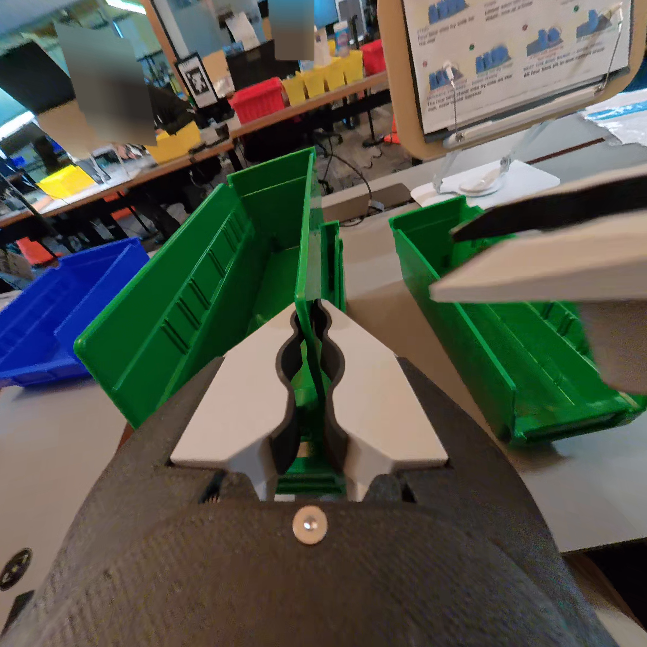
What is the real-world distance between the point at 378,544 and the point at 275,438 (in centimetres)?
3.1

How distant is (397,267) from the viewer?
48.8 centimetres

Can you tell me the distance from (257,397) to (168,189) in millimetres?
2054

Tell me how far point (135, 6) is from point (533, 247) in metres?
7.232

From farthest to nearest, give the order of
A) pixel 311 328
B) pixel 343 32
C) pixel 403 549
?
pixel 343 32 > pixel 311 328 > pixel 403 549

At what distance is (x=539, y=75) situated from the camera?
41.6 cm

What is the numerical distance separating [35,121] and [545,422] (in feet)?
7.632

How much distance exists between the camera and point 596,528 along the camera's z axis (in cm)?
22.0

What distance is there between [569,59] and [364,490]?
2.027 ft

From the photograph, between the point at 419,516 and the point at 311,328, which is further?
the point at 311,328

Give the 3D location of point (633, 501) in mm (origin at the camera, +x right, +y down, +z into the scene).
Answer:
(235, 136, 225)

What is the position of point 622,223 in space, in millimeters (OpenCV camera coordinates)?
(77, -26, 78)

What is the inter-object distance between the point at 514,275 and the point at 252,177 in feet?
1.021

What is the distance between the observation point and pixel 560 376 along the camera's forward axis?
0.288 m

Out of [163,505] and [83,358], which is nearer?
[163,505]

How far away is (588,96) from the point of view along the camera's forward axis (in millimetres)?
420

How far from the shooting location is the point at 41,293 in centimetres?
57.8

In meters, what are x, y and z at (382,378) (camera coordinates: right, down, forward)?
(0.017, 0.017, 0.087)

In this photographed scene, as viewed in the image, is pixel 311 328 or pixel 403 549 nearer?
pixel 403 549

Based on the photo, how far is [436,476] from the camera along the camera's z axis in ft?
0.203

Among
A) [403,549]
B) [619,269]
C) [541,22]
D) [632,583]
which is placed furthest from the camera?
[541,22]

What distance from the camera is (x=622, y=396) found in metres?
0.231

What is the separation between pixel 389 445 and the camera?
0.068 meters
